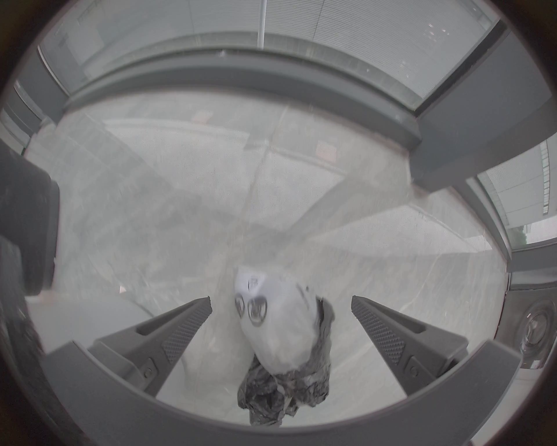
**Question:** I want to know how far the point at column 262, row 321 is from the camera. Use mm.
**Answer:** Approximately 100 millimeters.

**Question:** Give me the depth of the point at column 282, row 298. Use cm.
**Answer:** Approximately 11 centimeters.

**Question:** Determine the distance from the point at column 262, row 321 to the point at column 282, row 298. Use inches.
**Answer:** Approximately 1 inch.

